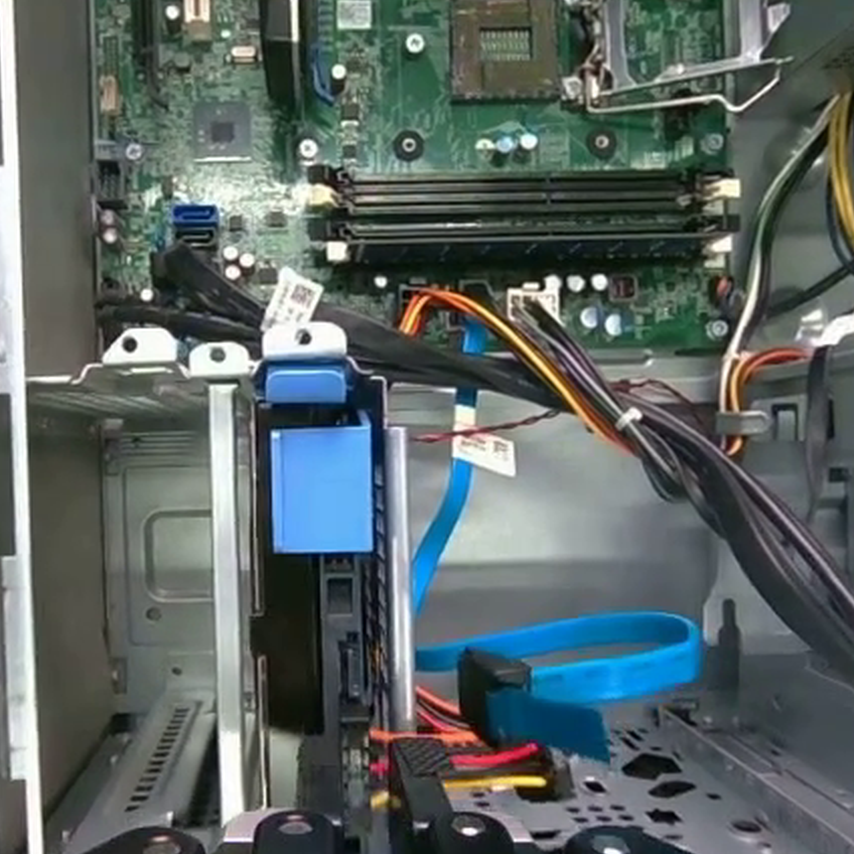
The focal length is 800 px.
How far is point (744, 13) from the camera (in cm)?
28.8
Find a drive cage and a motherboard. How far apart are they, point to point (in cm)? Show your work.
Drive cage: at (226, 579), depth ≈ 17.0 cm
Motherboard: at (482, 95), depth ≈ 30.6 cm
Gap across the image ≈ 18.6 cm
Depth gap = 30.6 - 17.0 = 13.6 cm
Total distance = √(gap across the image² + depth gap²) = √(18.6² + 13.6²) = 23.0 cm
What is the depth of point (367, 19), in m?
0.31
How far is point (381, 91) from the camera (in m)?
0.31
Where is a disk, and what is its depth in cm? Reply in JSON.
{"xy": [325, 579], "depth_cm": 17.3}
